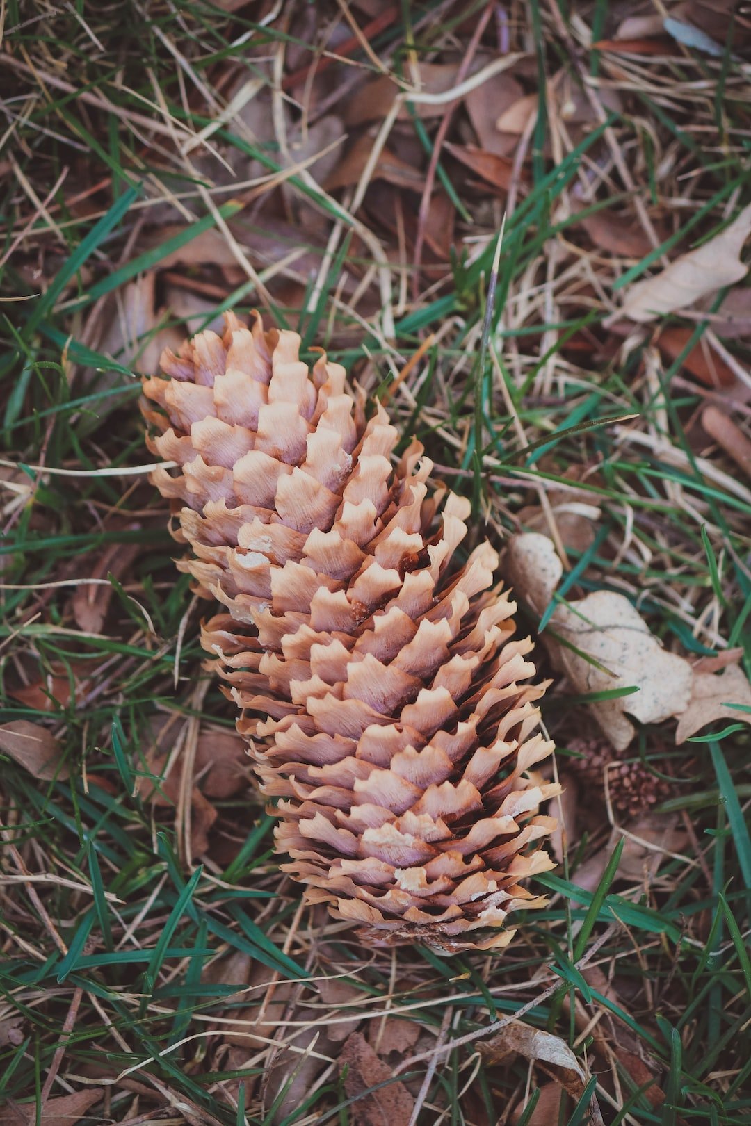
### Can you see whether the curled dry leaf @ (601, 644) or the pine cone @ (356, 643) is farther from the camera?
curled dry leaf

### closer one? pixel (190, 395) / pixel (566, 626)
pixel (190, 395)

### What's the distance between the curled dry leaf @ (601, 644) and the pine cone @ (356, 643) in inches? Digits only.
2.7

